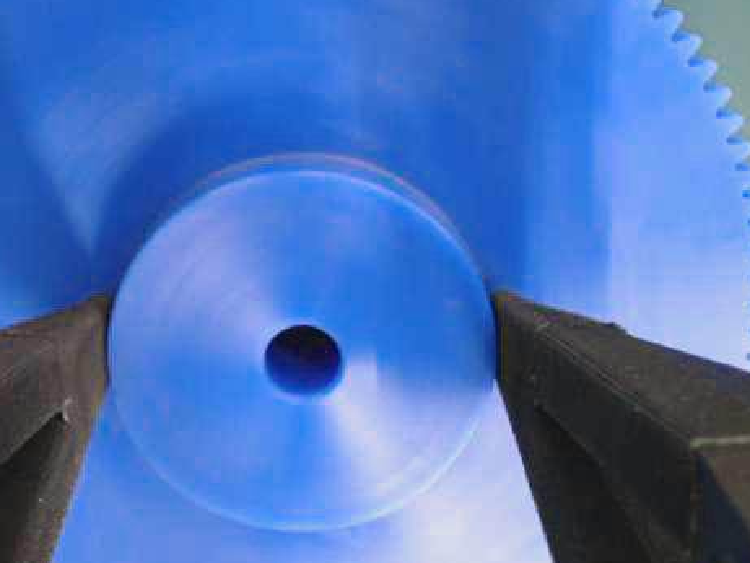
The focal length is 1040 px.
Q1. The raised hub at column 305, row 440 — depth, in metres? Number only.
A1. 0.165

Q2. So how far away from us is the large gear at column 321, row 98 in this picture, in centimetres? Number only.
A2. 15.9

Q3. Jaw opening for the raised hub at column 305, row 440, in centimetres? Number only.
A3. 6.0

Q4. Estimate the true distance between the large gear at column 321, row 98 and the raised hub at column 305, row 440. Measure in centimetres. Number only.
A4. 5.4

